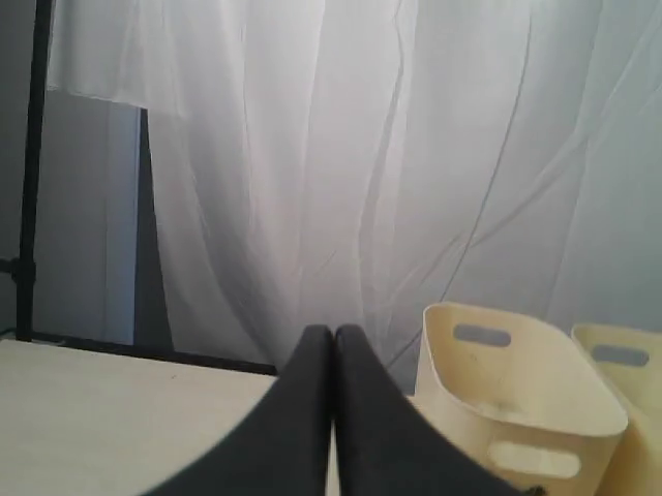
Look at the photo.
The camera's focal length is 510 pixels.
closer to camera: the spot at (154, 79) or the spot at (265, 481)? -> The spot at (265, 481)
closer to camera: the spot at (555, 87) or the spot at (77, 400)? -> The spot at (77, 400)
closer to camera: the spot at (368, 159) or the spot at (467, 450)? -> The spot at (467, 450)
What's the z-distance of the spot at (316, 67) from the camera? -> 747mm
